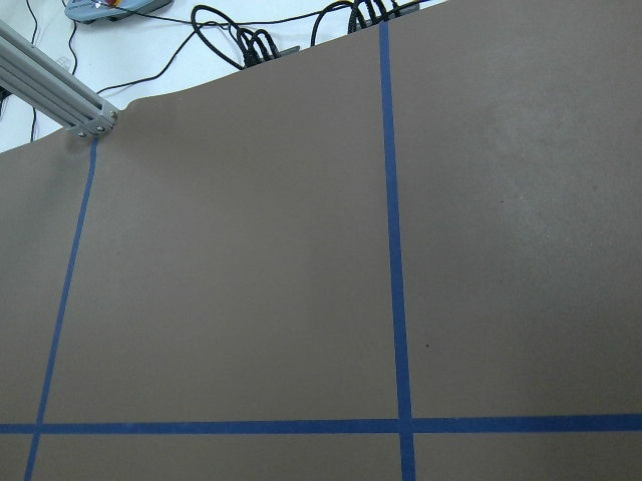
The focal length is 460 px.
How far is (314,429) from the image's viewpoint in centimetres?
36.8

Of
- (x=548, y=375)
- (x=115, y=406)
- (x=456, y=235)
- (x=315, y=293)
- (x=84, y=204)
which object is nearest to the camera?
(x=548, y=375)

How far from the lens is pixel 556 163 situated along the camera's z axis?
366mm

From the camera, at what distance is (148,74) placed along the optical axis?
82.0cm

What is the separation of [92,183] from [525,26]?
0.53 metres

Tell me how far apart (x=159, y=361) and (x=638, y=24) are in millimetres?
521

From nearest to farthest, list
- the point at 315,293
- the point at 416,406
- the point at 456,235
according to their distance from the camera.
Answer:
1. the point at 416,406
2. the point at 456,235
3. the point at 315,293

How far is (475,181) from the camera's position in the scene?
38.8 centimetres

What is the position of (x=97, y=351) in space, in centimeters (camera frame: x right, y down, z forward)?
(-23.7, 12.0, 49.1)

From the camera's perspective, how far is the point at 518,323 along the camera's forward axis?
336 mm

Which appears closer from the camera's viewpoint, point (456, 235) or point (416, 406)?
point (416, 406)

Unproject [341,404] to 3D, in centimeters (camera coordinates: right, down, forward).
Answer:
(1.6, 13.1, 36.7)

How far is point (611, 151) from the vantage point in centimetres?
35.3

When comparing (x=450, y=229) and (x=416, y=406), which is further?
(x=450, y=229)

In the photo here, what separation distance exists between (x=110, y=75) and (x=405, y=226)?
28.57 inches

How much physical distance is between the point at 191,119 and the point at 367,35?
0.757 ft

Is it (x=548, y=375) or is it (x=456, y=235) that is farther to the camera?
(x=456, y=235)

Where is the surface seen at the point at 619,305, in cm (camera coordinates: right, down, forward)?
(20.3, 4.5, 31.4)

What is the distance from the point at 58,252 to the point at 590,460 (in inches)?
23.08

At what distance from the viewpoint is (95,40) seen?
0.94 metres

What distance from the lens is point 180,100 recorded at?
585 mm

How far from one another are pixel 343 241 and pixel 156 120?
32.4 cm

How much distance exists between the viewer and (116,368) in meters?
0.47
